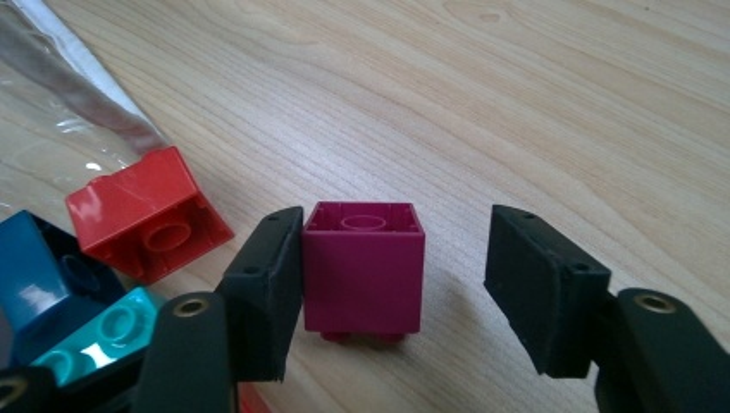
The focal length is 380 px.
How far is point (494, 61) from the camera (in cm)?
16.3
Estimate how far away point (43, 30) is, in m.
0.17
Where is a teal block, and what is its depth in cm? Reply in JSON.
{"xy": [104, 331], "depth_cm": 9.2}
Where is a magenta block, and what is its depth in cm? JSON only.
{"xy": [364, 265], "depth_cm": 8.2}
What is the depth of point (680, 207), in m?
0.13
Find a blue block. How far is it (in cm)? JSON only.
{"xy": [38, 276], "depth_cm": 8.9}
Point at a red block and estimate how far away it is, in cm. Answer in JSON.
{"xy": [142, 214], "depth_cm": 9.7}
